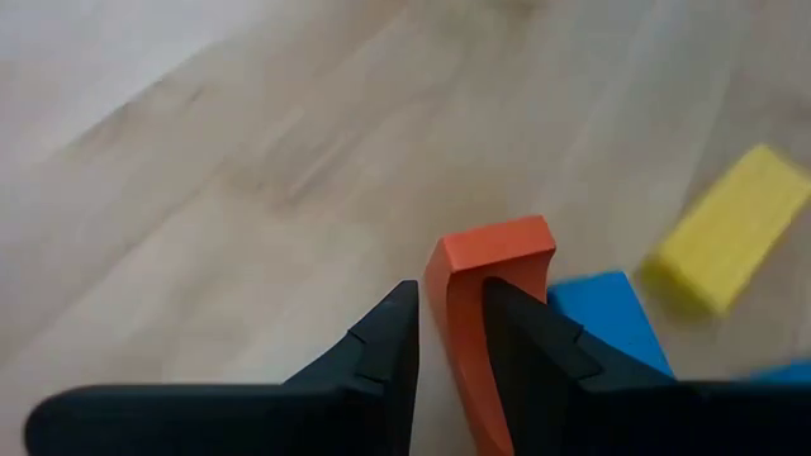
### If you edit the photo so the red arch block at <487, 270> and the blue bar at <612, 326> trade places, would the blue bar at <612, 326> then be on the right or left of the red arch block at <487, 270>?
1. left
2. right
1

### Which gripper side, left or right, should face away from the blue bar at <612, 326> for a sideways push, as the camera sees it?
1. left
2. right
1

